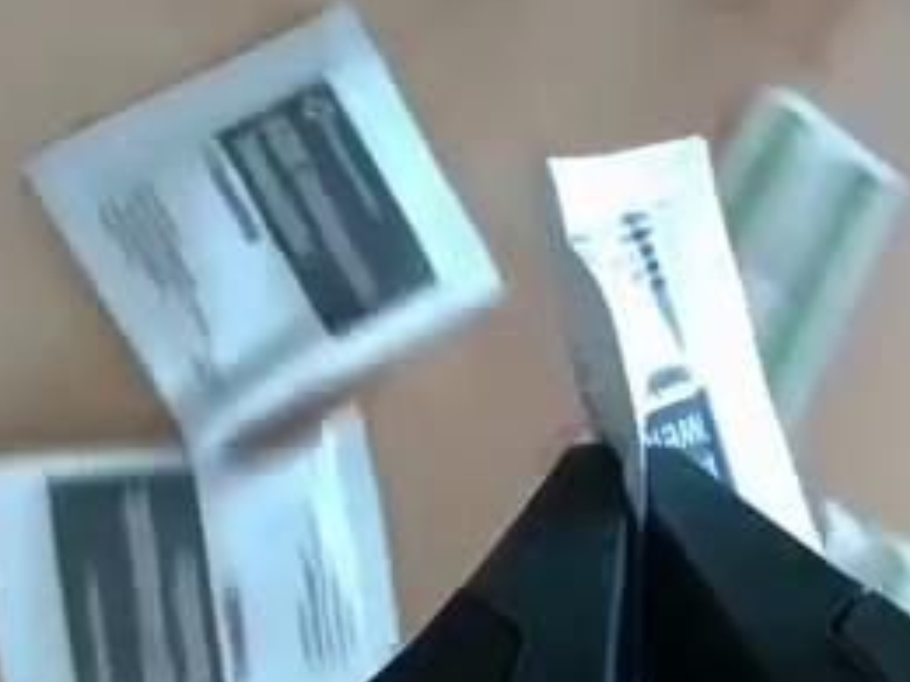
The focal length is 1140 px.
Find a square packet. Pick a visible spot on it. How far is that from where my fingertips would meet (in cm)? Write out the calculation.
Where the fingertips would meet: pixel (650, 506), depth ~ 10.9 cm
Square packet: pixel (253, 204), depth ~ 17.7 cm
Forward = object depth - fingertip depth = 17.7 - 10.9 = 6.8 cm
Right of the fingertips ~ -5.5 cm
Down from the fingertips ~ -3.5 cm
Total distance = sqrt(forward**2 + right**2 + down**2) = sqrt(6.8**2 + (-5.5)**2 + (-3.5)**2) = 9.4 cm
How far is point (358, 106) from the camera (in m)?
0.185
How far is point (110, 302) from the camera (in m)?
0.167
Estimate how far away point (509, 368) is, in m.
0.190
